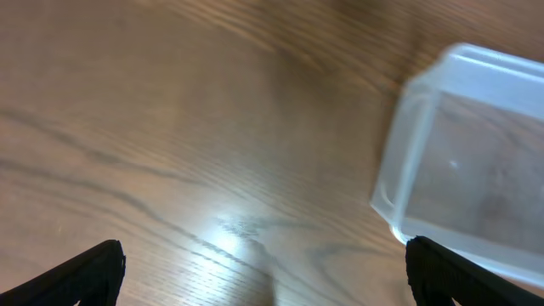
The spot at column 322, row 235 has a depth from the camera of 13 inches.
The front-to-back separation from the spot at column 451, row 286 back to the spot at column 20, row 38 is 10 inches.
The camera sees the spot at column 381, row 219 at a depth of 13 inches.
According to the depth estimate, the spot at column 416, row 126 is 13 inches from the camera.
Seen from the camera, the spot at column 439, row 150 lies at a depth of 13 inches.
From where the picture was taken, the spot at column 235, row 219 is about 13 inches away.
